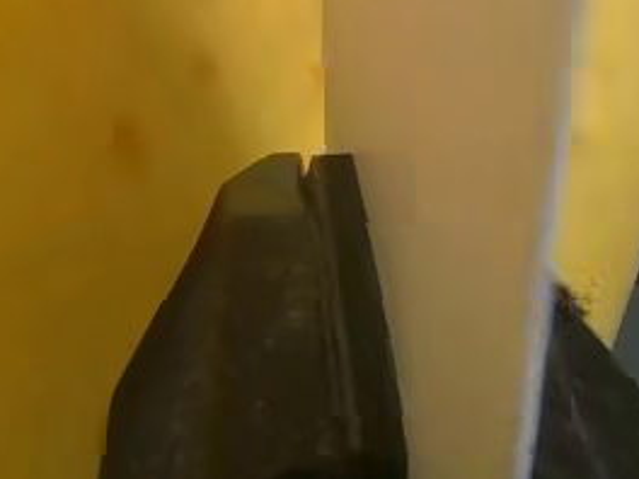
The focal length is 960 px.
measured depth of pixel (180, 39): 101 mm
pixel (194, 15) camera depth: 105 mm
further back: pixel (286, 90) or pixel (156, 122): Pixel (286, 90)
